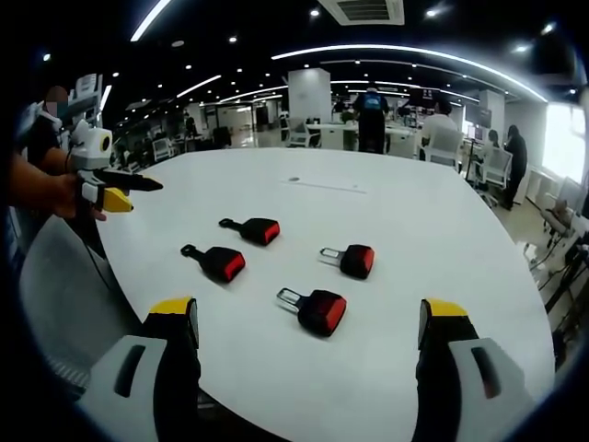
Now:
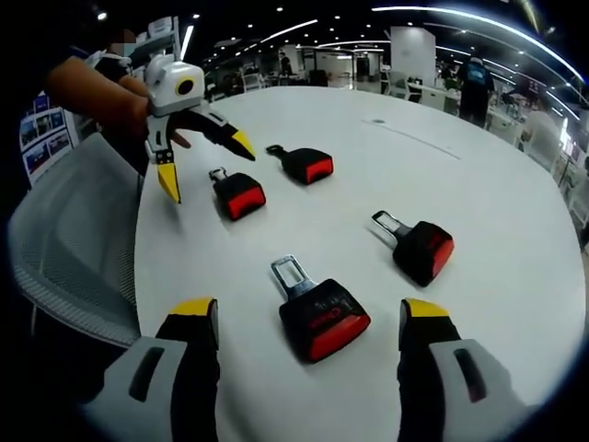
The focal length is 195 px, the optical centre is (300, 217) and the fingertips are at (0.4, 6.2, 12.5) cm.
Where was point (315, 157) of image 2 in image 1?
[266, 224]
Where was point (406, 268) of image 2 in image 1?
[350, 273]
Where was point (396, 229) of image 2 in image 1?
[336, 255]
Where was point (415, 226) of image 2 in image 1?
[347, 250]
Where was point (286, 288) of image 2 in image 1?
[293, 304]
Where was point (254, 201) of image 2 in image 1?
[239, 264]
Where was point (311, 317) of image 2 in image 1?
[318, 308]
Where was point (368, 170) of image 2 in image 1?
[302, 224]
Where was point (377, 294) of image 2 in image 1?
[342, 289]
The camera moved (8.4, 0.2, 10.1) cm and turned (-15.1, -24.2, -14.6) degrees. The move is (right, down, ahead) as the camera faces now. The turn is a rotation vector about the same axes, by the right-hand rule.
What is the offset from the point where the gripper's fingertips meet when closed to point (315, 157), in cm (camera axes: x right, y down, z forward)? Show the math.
Match in image 1: (266, 224)
Lens distortion: small
With the camera's turn undone = (266, 224) rotated by (15.1, 24.2, 14.6) degrees = (356, 173)
Shift in x = 356 - 315 = 41 px
Pixels from centre = 356 - 300 = 56 px
Depth = (focal length · move right - pixels from centre · move ahead) / shift = (195 · 8.4 - 56 · 10.1) / 41 = (1638 - 565.6) / 41 = 1072.4 / 41 = 26.2 cm
Right of the camera ≈ 2.1 cm
Down from the camera ≈ -8.3 cm
From the fingertips = (right, down, depth) - fingertips = (2.1, -8.3, 26.2) - (0.4, 6.2, 12.5) = (1.7, -14.5, 13.7) cm
If I closed now, would that point be between the fingertips? no
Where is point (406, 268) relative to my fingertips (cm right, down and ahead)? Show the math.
Match in image 1: (350, 273)
Lens distortion: too large to triangulate
Depth by eye ≈ 15.7 cm
Right of the camera ≈ 9.8 cm
Down from the camera ≈ 4.7 cm
From the fingertips = (right, down, depth) - fingertips = (9.8, 4.7, 15.7) - (0.4, 6.2, 12.5) = (9.4, -1.5, 3.2) cm
If I closed now, would that point be between the fingertips? no
